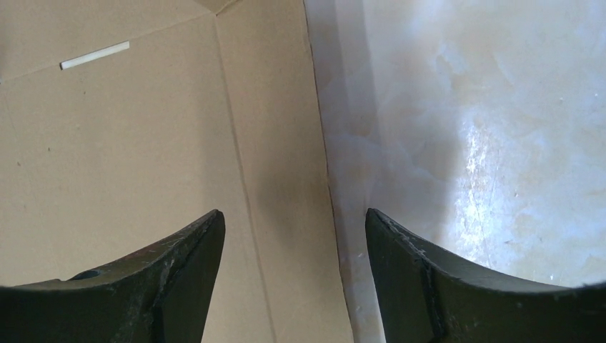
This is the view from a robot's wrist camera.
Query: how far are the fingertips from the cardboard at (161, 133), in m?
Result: Approx. 0.098 m.
